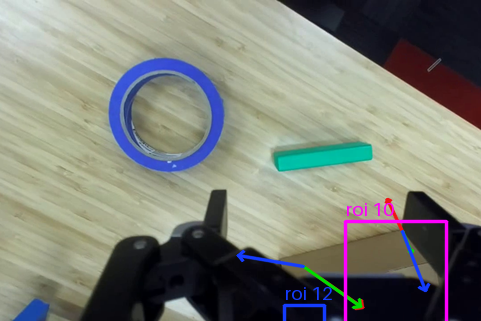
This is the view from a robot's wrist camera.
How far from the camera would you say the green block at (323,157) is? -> 30.6 centimetres
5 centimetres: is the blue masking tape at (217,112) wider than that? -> yes
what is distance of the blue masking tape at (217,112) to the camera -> 29.7 centimetres
